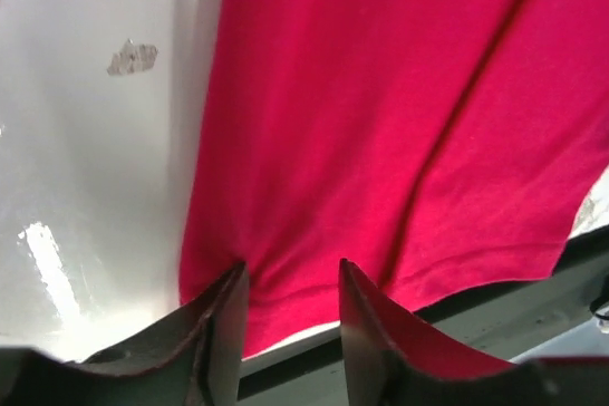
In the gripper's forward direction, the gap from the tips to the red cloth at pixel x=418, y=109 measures 0.034 meters.
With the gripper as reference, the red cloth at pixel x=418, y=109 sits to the right.
